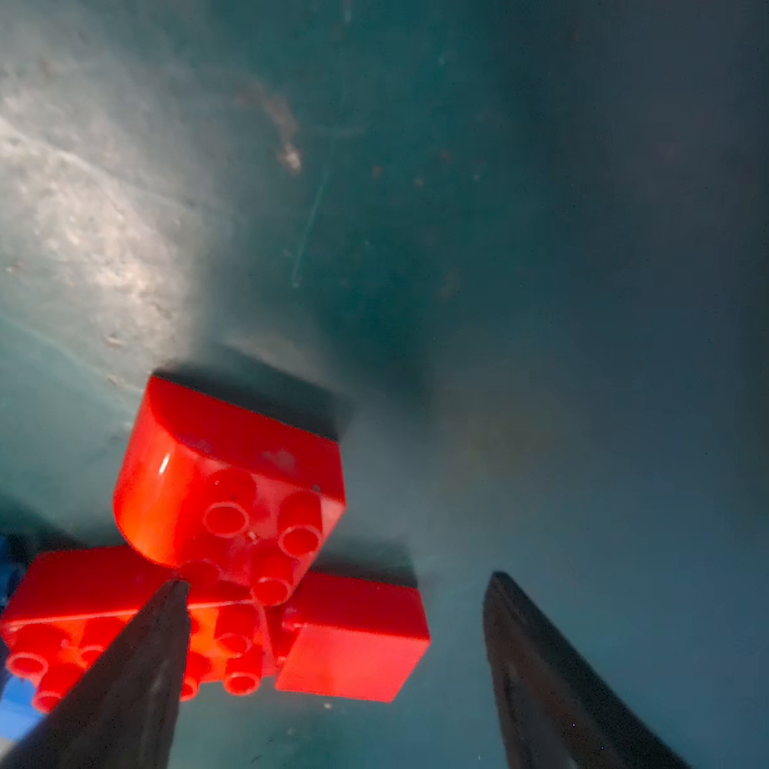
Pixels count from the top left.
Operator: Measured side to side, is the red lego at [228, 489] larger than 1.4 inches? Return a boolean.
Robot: True
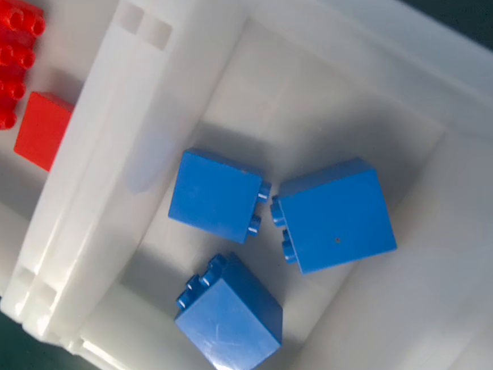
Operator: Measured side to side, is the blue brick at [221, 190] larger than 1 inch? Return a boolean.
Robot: True
